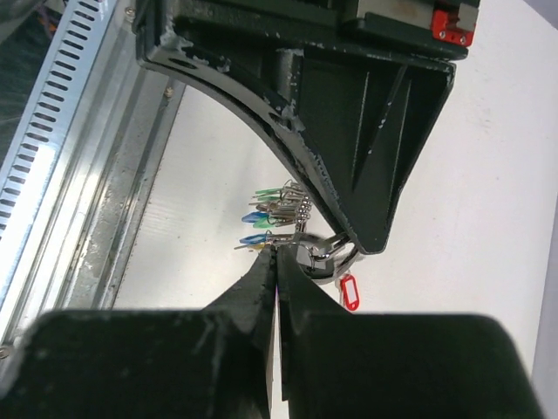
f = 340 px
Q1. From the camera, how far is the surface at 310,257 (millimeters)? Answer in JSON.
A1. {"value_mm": 156}

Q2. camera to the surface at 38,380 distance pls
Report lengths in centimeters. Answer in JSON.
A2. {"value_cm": 3.0}

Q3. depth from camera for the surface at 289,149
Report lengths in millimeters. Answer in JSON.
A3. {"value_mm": 125}

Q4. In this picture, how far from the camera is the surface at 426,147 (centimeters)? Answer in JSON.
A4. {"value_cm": 51.6}

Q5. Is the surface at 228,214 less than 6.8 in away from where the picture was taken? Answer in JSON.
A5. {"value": false}

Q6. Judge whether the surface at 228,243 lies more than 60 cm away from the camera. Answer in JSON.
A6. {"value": false}

